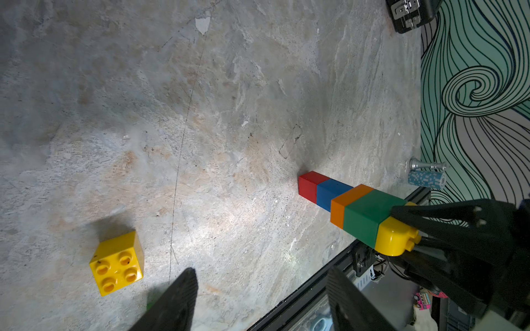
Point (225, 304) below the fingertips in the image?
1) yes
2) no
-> 1) yes
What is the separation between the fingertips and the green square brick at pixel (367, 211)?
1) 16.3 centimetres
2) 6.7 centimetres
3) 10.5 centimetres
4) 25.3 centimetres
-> 1) 16.3 centimetres
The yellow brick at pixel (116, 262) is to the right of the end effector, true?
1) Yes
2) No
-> 2) No
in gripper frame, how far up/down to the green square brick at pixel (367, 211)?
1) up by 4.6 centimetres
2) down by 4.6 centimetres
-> 2) down by 4.6 centimetres
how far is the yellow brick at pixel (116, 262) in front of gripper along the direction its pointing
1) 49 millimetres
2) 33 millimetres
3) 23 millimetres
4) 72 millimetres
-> 1) 49 millimetres
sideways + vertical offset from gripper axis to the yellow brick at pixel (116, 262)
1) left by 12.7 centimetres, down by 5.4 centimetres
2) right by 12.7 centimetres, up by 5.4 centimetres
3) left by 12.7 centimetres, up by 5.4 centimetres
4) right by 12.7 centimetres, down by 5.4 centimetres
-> 1) left by 12.7 centimetres, down by 5.4 centimetres
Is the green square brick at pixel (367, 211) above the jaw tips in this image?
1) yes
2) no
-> 1) yes
